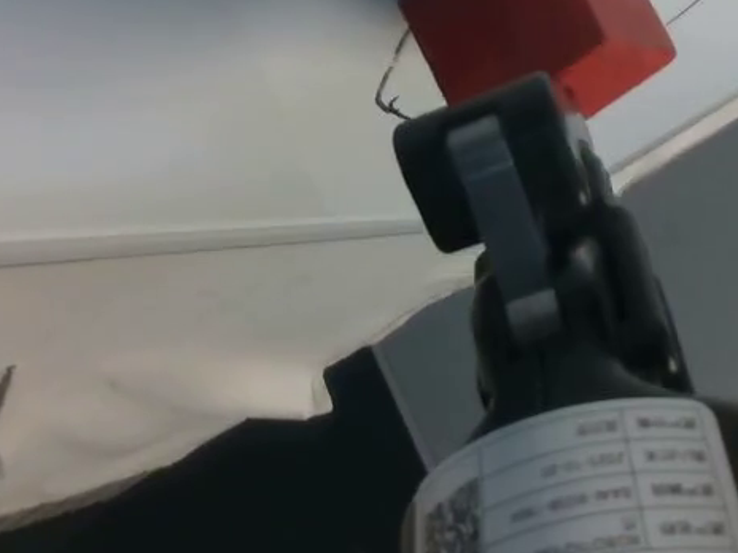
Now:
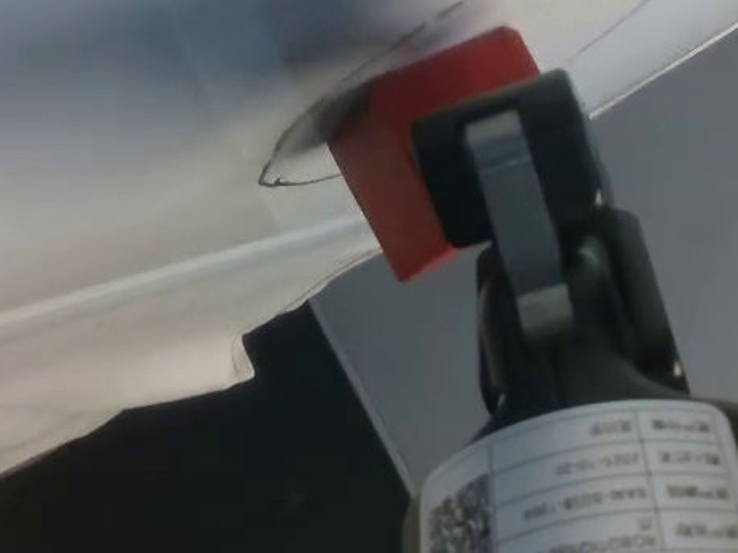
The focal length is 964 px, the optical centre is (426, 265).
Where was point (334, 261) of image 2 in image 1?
[423, 281]
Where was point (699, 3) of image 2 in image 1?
out of view
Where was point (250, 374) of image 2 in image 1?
[328, 407]
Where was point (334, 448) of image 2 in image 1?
[404, 519]
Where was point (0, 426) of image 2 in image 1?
[103, 416]
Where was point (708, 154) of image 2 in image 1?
out of view
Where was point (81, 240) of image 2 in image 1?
[225, 133]
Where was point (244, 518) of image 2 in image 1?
out of view
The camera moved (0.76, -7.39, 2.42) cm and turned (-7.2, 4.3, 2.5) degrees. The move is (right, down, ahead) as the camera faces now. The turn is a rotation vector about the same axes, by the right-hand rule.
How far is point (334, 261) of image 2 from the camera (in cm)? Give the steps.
In image 1: (423, 281)
Lens distortion: small
Without the rotation = (423, 281) rotated by (7.2, -4.3, -2.5) degrees = (348, 161)
Disparity in y = 161 - 261 = -100 px
Pixels from centre = 161 - 265 = -104 px
Depth = (focal length * move down - pixels from centre * move ahead) / disparity = (964 * (-7.39) - (-104) * 2.42) / (-100) = (-7123.96 - (-251.68)) / (-100) = -6872.28 / (-100) = 68.7 cm
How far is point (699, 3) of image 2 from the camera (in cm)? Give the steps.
In image 1: out of view, so can't triangulate
Depth ≈ 41.9 cm
